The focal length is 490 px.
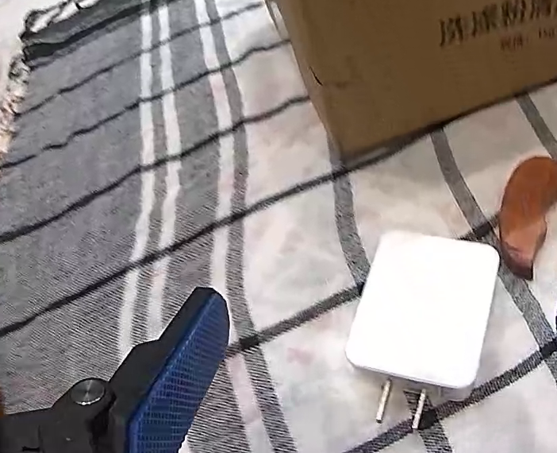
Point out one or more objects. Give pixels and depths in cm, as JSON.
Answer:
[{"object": "white plug adapter", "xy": [425, 319], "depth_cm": 15.5}]

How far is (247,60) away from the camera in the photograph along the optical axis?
29.1 cm

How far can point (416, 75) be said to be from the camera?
0.191m

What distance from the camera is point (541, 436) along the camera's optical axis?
140mm

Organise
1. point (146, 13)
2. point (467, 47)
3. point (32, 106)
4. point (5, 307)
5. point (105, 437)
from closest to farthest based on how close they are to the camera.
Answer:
point (105, 437) < point (467, 47) < point (5, 307) < point (32, 106) < point (146, 13)

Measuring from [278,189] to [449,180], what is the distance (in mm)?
79

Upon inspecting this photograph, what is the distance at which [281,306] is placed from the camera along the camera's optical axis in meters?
0.198

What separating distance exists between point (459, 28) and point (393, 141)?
0.220 feet

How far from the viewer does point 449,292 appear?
157mm

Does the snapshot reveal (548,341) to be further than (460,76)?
No

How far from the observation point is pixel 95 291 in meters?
0.228

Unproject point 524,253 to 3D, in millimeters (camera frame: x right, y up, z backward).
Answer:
(91, -12, -167)

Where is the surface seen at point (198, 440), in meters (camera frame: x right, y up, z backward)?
(-0.034, -0.083, -0.177)

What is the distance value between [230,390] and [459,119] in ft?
0.535

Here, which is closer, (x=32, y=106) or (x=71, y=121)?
(x=71, y=121)

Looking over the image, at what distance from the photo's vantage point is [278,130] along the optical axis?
0.821 ft

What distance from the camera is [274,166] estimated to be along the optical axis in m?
0.238
